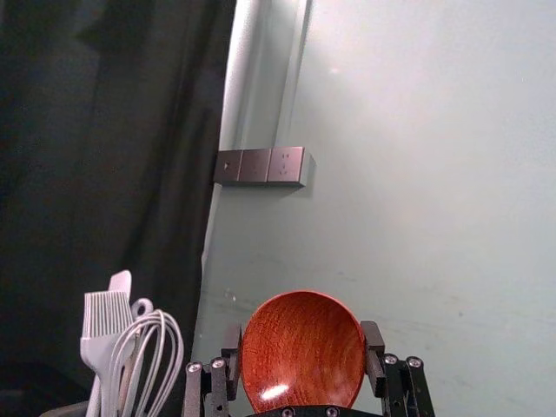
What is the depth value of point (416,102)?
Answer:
28.0 inches
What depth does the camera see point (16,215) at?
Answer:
26.3 inches
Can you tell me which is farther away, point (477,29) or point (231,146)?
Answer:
point (231,146)
